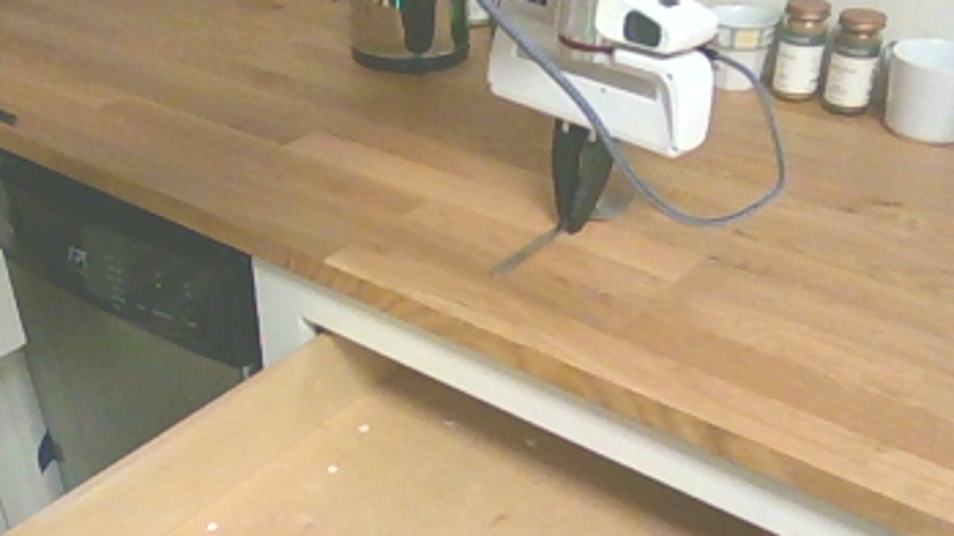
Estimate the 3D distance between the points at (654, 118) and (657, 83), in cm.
2.7
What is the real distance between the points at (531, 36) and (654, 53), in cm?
12.4
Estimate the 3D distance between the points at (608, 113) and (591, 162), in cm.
5.0
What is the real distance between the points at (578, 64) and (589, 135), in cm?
5.8
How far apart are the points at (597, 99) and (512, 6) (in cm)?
11.9
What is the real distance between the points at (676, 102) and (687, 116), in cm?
1.4
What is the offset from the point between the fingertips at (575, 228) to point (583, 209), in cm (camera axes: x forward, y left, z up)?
-2.6, -0.3, 1.4
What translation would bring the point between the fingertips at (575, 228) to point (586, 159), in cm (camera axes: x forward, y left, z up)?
-4.7, -0.1, 5.2
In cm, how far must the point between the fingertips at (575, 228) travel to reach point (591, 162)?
7.0
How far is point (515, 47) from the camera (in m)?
0.879
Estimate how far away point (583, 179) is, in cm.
87.6
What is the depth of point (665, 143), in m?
0.796
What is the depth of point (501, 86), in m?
0.900
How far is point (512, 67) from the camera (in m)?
0.885
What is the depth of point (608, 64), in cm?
81.6
